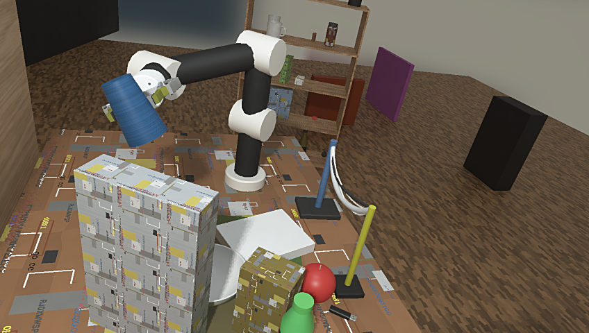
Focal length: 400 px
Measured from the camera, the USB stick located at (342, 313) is 75.8cm away.
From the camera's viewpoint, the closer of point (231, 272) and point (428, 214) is point (231, 272).
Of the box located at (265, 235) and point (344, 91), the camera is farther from point (344, 91).
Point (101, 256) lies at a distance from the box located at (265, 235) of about 38.3cm.
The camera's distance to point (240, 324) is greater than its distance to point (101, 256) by 10.0cm.
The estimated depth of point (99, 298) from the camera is 62.6cm.
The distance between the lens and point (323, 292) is 74.4cm.
